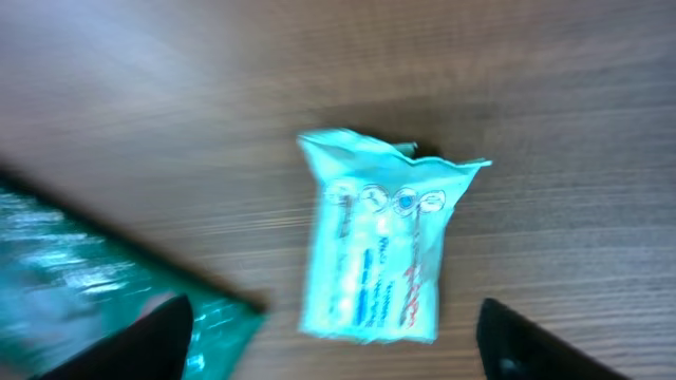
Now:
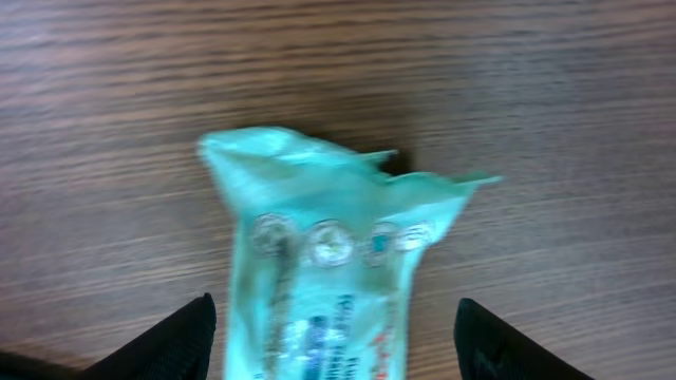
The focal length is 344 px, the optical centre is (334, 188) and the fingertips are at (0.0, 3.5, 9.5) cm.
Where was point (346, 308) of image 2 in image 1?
[381, 245]
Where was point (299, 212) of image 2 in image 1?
[355, 179]
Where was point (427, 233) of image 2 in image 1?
[440, 200]
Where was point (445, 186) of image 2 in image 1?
[451, 167]
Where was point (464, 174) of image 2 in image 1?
[469, 160]
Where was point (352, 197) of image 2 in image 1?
[389, 172]
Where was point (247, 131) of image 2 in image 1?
[328, 131]
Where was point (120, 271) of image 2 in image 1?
[249, 219]
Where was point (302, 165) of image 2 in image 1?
[359, 152]
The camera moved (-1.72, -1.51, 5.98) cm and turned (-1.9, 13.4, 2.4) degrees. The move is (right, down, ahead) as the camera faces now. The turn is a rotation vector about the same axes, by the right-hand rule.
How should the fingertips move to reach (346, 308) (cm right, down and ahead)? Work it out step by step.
In image 1: (381, 245)
Lens distortion: small
Without the rotation = (381, 245) rotated by (1.9, -13.4, -2.4) degrees = (302, 233)
Shift in y = 233 - 308 = -75 px
Pixels from centre = 233 - 188 = 45 px
Depth = (focal length · move down - pixels from centre · move ahead) / shift = (344 · (-1.51) - 45 · 5.98) / (-75) = (-519.44 - 269.1) / (-75) = -788.54 / (-75) = 10.5 cm
Right of the camera = (x - centre x) · depth / focal length = (346 - 334) · 10.5 / 344 = 0.4 cm
Down from the camera = (y - centre y) · depth / focal length = (308 - 188) · 10.5 / 344 = 3.7 cm
Offset = (right, down, depth) - fingertips = (0.4, 3.7, 10.5) - (0.0, 3.5, 9.5) = (0.4, 0.2, 1.0) cm
Between the fingers? maybe
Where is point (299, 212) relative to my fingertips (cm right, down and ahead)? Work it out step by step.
In image 1: (355, 179)
Lens distortion: small
Without the rotation = (355, 179) rotated by (1.9, -13.4, -2.4) degrees = (273, 168)
Shift in y = 168 - 212 = -44 px
Pixels from centre = 168 - 188 = -20 px
Depth = (focal length · move down - pixels from centre · move ahead) / shift = (344 · (-1.51) - (-20) · 5.98) / (-44) = (-519.44 - (-119.6)) / (-44) = -399.84 / (-44) = 9.1 cm
Right of the camera = (x - centre x) · depth / focal length = (299 - 334) · 9.1 / 344 = -0.9 cm
Down from the camera = (y - centre y) · depth / focal length = (212 - 188) · 9.1 / 344 = 0.6 cm
Offset = (right, down, depth) - fingertips = (-0.9, 0.6, 9.1) - (0.0, 3.5, 9.5) = (-0.9, -2.9, -0.4) cm
Between the fingers? no
